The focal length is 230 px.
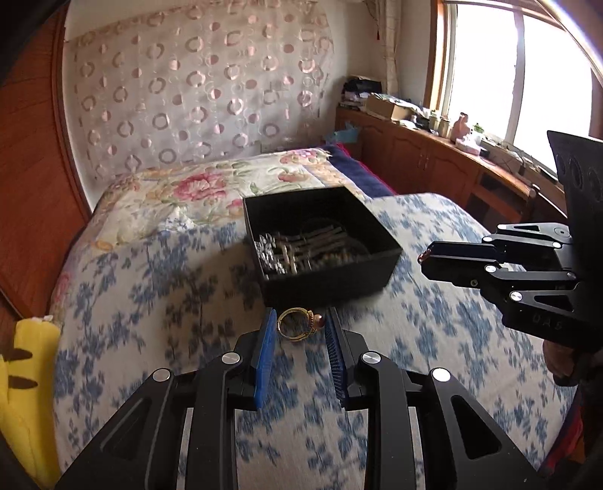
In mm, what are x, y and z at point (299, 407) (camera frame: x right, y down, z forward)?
(-1, 112, 147)

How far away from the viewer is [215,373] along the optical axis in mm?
69

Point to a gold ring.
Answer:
(297, 324)

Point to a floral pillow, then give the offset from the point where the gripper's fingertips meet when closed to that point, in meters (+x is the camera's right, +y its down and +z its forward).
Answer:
(195, 196), offset (-0.467, -0.300, 0.801)

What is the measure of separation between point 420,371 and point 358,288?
0.098 meters

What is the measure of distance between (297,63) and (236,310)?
2.113 meters

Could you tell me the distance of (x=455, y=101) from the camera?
1.288m

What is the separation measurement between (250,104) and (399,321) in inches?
79.45

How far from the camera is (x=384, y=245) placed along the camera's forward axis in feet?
0.716

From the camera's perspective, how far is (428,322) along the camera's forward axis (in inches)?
7.98

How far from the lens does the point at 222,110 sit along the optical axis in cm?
156.1

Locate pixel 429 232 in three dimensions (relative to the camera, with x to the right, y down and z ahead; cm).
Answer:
(19.6, -3.6, 31.6)

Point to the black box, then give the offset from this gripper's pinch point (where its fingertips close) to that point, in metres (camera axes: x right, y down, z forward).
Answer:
[320, 241], offset (0.021, -0.051, 0.124)

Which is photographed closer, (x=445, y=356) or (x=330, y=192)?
(x=445, y=356)

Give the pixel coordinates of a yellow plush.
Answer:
(23,376)

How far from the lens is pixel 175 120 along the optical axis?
1.437 m

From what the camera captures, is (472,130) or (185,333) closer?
(185,333)

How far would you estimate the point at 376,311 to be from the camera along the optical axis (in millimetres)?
213

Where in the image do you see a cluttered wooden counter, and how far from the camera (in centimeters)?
(433, 150), 117.7 centimeters

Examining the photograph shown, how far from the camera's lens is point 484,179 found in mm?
934

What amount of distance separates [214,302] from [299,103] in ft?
6.811

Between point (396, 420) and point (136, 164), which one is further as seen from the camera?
point (136, 164)

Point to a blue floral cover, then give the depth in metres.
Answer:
[150,301], 0.205 metres
